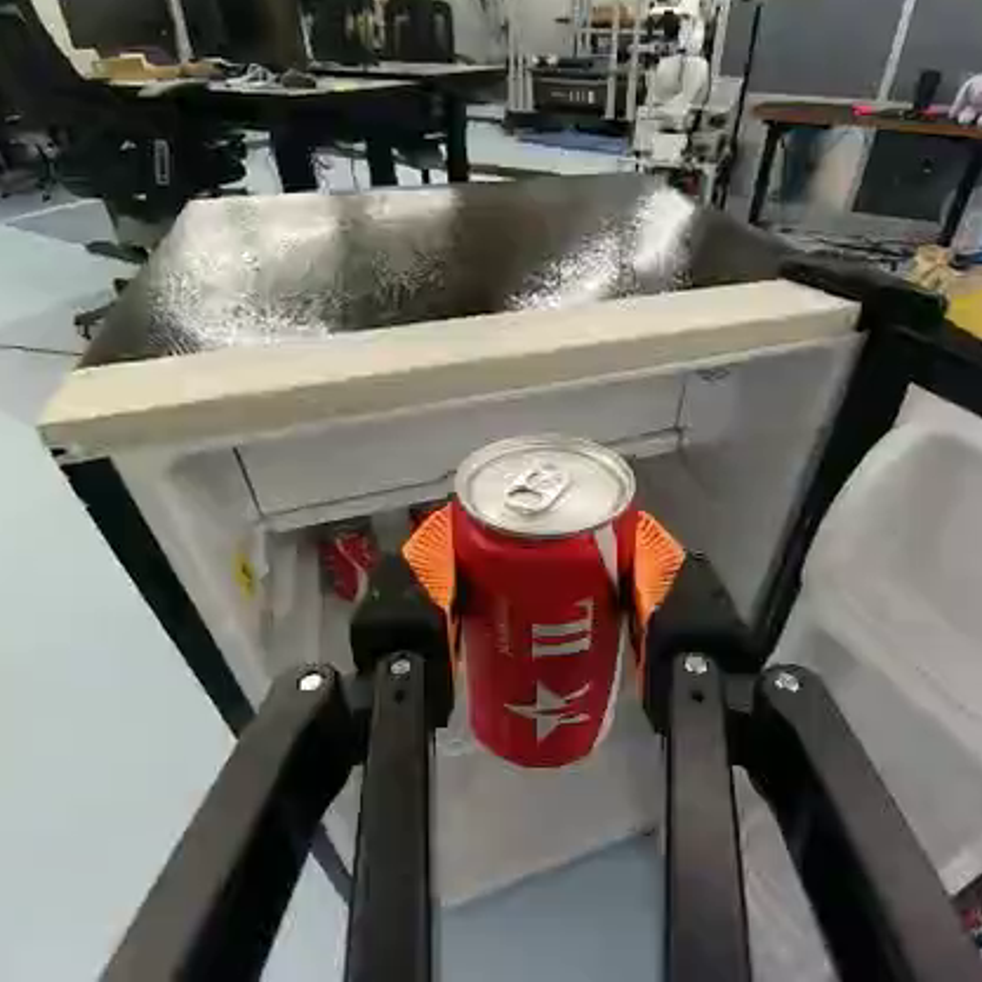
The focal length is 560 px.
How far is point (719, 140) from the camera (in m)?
2.942
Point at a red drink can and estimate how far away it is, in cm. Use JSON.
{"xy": [547, 512], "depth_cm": 16.1}
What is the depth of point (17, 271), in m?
2.533
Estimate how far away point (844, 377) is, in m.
0.375
